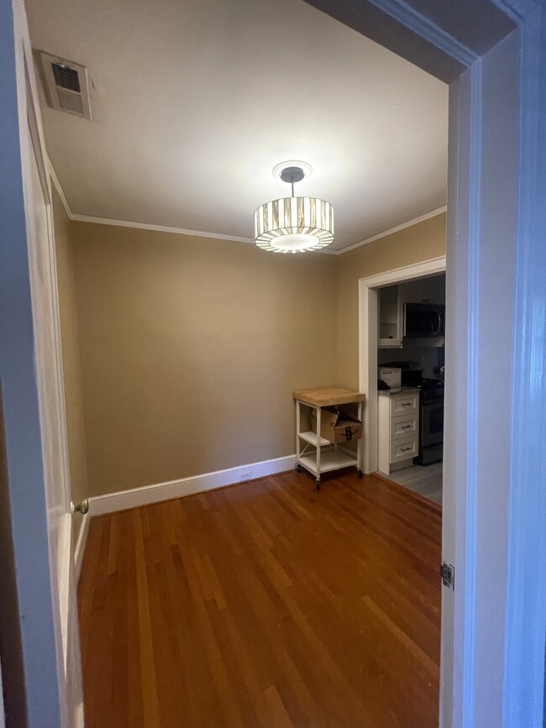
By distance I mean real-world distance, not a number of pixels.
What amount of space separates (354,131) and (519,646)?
1.87 meters

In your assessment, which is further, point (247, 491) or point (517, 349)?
point (247, 491)

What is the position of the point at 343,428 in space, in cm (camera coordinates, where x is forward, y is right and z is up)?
(285, 69, -63)

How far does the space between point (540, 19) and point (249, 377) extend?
265 cm

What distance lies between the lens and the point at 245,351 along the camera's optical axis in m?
2.93

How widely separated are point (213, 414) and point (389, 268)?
215 centimetres

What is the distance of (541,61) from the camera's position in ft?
1.77

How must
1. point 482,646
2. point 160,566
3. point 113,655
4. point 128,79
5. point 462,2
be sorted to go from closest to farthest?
1. point 462,2
2. point 482,646
3. point 128,79
4. point 113,655
5. point 160,566

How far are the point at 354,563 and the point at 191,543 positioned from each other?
1123 millimetres

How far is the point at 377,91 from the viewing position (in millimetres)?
1183

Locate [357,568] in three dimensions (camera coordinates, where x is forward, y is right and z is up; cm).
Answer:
(184, 53, -128)

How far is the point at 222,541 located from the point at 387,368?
2.42m

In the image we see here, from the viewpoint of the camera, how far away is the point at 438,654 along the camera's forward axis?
4.30ft

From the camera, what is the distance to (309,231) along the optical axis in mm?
1562

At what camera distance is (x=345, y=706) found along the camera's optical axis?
1138 millimetres

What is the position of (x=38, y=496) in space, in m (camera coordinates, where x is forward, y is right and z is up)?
(0.34, -0.27, -0.15)

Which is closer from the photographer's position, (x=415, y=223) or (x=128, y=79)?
(x=128, y=79)

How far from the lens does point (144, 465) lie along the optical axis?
2566 millimetres

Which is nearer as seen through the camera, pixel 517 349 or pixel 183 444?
pixel 517 349

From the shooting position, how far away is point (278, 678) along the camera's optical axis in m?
1.24

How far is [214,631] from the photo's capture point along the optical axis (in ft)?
4.75

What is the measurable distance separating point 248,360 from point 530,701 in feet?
8.41

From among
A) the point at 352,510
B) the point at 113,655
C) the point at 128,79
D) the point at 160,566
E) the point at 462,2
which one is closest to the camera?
the point at 462,2
